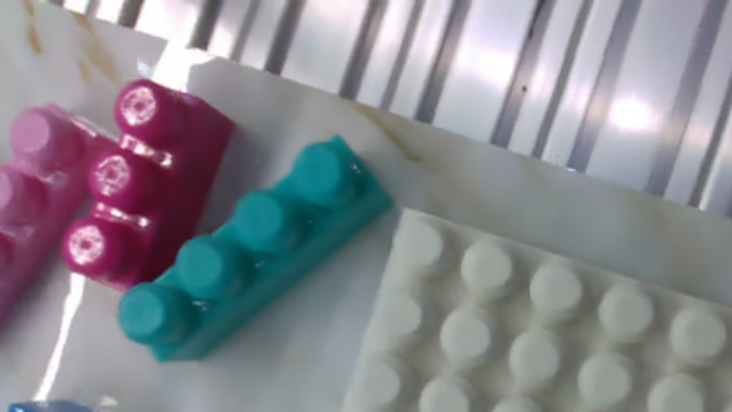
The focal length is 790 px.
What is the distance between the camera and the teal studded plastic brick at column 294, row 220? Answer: 34.0 centimetres
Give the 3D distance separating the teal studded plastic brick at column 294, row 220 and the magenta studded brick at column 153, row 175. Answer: 6.9 centimetres
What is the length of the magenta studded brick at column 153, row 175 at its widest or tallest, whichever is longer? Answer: 8.9 centimetres
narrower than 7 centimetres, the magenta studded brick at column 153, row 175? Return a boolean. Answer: true
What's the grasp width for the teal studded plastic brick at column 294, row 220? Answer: 4.1 centimetres
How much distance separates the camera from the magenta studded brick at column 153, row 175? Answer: 35.2 centimetres
